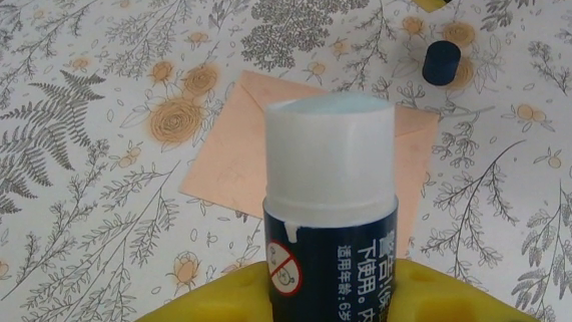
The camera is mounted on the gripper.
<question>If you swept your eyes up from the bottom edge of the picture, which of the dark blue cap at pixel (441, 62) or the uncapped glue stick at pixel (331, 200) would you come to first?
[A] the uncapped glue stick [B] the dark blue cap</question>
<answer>A</answer>
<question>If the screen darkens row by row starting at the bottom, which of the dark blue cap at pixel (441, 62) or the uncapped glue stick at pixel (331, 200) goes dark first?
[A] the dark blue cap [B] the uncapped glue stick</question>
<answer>B</answer>
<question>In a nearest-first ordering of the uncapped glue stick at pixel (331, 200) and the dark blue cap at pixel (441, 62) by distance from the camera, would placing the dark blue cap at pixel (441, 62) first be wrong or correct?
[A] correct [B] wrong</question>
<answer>B</answer>
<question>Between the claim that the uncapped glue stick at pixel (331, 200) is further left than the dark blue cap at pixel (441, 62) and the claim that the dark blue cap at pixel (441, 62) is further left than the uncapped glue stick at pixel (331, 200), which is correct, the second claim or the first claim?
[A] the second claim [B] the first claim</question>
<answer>B</answer>
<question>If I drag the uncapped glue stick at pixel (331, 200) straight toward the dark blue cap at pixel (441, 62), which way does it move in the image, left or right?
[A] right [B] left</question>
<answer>A</answer>
